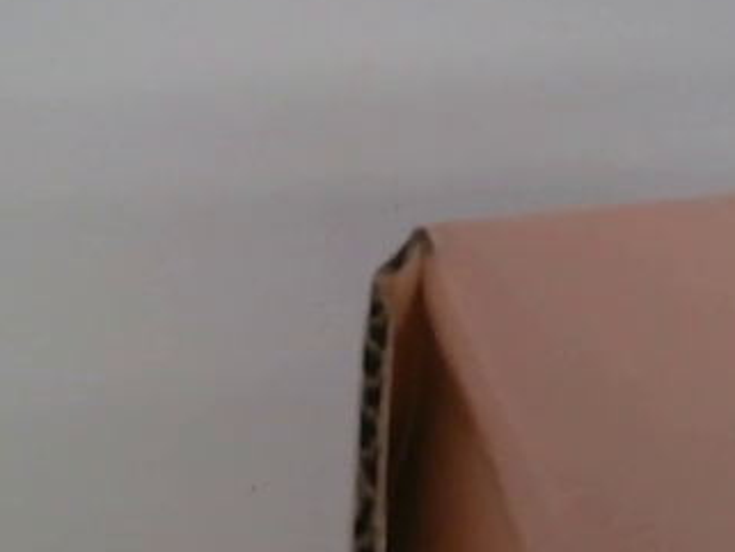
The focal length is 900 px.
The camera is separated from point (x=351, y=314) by 0.28 m.
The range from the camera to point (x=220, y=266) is 0.29 m.
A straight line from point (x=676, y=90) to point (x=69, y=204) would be 0.24 m long.
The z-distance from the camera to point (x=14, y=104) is 0.32 m.
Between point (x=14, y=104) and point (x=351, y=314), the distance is 0.14 m.
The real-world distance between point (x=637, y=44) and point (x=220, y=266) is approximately 0.21 m.
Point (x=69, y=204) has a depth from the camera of 0.29 m.
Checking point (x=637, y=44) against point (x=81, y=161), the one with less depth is point (x=81, y=161).
